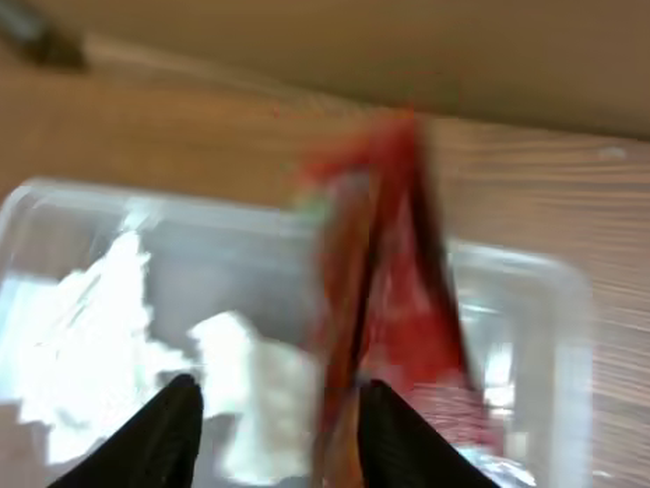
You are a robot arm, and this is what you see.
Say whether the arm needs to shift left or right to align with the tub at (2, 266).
left

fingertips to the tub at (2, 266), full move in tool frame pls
left: 17.3 centimetres; down: 6.7 centimetres; forward: 17.3 centimetres

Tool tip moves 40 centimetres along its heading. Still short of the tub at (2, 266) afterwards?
no

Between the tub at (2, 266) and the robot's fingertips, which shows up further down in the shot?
the robot's fingertips

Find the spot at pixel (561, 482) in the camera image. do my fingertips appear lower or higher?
higher

